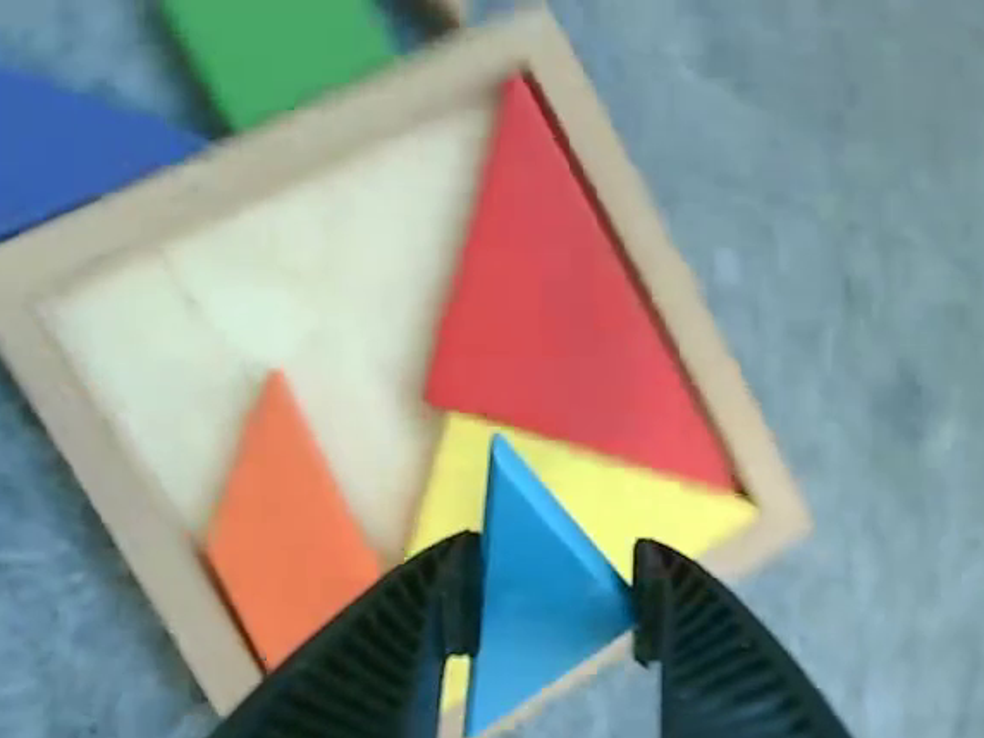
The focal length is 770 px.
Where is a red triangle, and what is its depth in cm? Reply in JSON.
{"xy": [551, 348], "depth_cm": 15.3}
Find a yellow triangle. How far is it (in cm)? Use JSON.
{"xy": [623, 503], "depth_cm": 15.7}
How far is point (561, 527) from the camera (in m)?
0.11
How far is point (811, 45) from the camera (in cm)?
17.8
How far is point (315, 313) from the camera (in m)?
0.15
